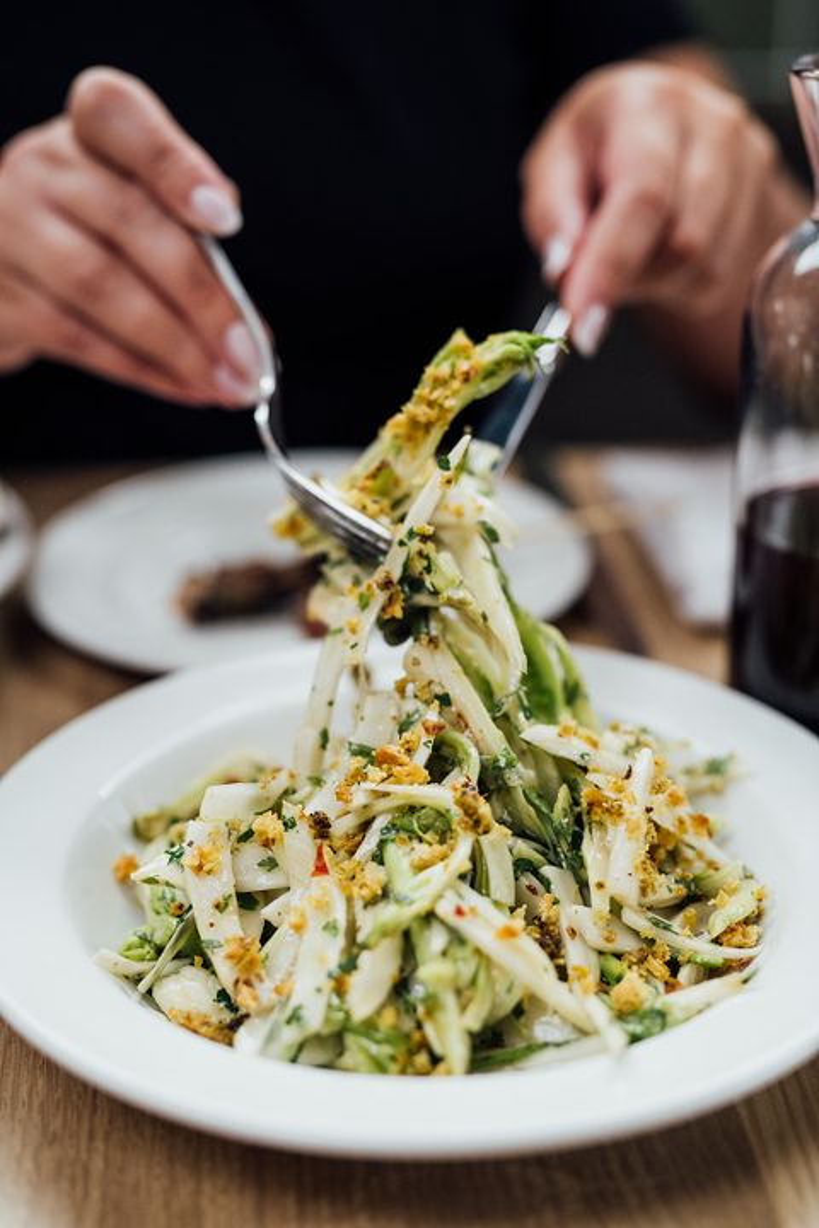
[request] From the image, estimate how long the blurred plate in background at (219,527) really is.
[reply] 21.5 cm
